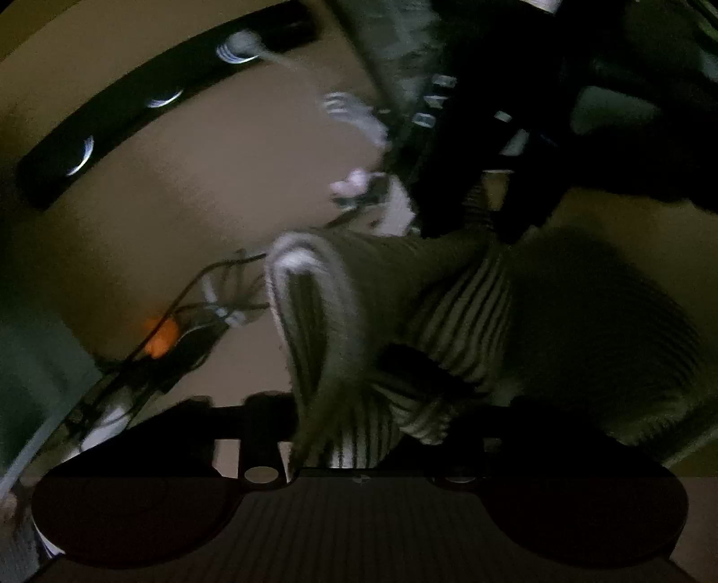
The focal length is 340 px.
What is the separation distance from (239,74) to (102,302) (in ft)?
1.244

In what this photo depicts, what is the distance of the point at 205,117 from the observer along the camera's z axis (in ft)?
1.254

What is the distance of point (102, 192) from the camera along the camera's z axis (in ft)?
1.107

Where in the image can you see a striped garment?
[457, 323]

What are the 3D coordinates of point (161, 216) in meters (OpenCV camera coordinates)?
(-0.271, -0.106, 0.392)

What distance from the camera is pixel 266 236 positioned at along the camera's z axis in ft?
1.547

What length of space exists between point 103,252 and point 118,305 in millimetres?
79

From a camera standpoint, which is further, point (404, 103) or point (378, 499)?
point (404, 103)

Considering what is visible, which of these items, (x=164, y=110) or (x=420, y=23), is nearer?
(x=420, y=23)

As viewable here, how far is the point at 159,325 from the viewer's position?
37.8cm

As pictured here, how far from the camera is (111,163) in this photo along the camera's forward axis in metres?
0.333

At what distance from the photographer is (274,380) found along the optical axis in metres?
0.288

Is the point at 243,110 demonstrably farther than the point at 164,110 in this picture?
Yes

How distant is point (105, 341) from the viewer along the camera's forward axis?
0.381m

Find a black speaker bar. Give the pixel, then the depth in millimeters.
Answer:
(148,103), 321 millimeters

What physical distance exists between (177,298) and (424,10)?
19.25 inches

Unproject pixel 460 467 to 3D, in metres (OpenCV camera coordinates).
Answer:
(0.021, 0.037, 0.063)

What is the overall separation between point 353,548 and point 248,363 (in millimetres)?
311

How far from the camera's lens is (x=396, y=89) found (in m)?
0.402
